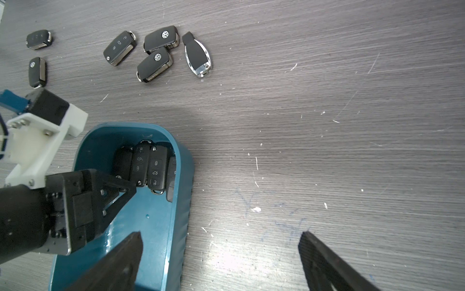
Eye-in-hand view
If you counted objects on each side of the photo's vertical midline, which side's count, right or left, would include the teal storage box located at <154, 216>? Answer: left
If the left half of the photo were blacked out, could you still see the part of the teal storage box located at <154, 216>? Answer: no
